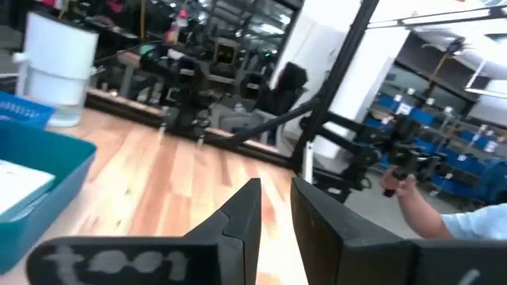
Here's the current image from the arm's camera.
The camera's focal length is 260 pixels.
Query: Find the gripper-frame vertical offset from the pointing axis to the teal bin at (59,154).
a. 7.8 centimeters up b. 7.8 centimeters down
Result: b.
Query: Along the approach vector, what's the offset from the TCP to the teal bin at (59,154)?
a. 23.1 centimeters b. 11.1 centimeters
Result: a.
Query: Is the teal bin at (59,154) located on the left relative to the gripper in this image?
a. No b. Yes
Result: b.
